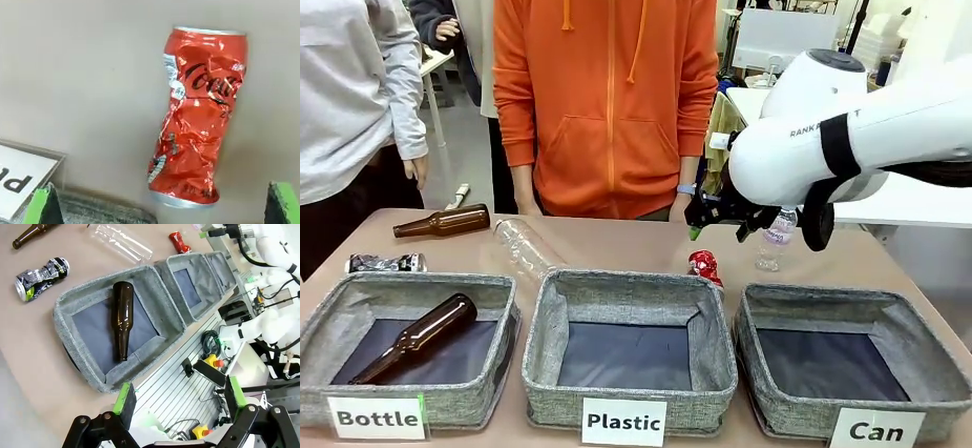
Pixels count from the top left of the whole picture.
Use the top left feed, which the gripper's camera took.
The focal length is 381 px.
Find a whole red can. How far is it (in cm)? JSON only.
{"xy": [198, 117], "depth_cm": 25.2}
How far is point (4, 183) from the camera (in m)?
0.262
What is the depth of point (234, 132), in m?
0.281
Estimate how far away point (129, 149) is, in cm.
29.4
